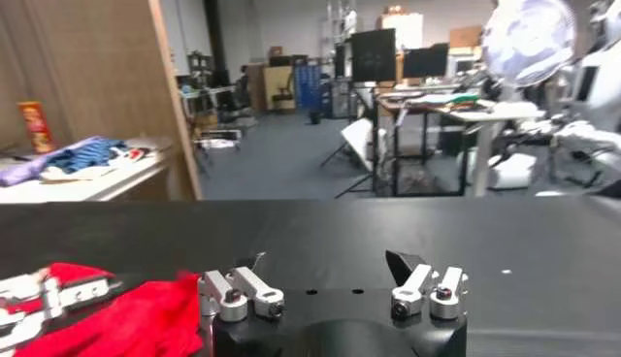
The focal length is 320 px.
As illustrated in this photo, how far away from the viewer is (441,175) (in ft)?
9.883

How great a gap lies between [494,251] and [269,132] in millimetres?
5193

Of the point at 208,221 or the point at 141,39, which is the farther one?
the point at 141,39

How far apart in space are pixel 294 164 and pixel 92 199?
2875mm

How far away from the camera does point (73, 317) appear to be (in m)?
0.387

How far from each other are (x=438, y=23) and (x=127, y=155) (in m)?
7.025

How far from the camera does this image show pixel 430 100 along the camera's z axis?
1834 mm

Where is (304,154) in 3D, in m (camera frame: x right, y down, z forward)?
(-0.108, -0.373, 4.062)

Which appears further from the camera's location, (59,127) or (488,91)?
(488,91)

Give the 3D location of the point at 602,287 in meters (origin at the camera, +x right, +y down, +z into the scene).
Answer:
(0.341, 0.122, 0.373)

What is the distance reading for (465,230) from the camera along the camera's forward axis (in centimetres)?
51.3

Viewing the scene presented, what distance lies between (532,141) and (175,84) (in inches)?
55.72

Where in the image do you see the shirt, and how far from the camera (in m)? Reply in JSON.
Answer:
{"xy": [127, 315], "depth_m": 0.354}

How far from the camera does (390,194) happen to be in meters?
2.591

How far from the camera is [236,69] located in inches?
278.39

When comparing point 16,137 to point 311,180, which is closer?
point 16,137

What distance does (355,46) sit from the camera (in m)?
2.149

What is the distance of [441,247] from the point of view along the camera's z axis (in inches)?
18.67
